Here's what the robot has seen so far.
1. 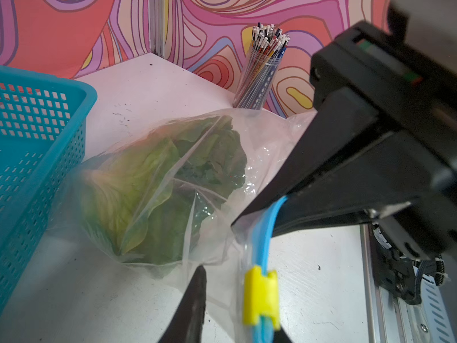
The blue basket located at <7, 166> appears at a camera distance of 28 cm.
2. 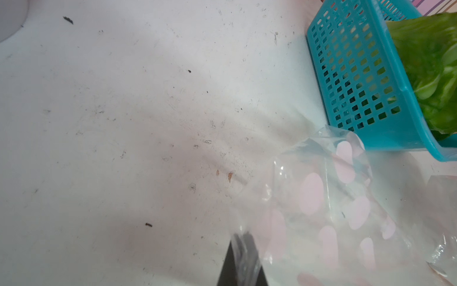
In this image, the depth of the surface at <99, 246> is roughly 12 cm.
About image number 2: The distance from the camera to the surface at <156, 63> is 17 cm.
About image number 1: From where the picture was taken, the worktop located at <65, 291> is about 21 cm away.
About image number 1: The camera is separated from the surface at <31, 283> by 21 cm.
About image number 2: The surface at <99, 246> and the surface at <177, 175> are 6 cm apart.
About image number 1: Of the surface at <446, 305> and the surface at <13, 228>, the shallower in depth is the surface at <13, 228>.
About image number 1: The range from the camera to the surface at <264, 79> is 47 cm.
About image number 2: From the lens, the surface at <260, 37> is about 25 cm away.
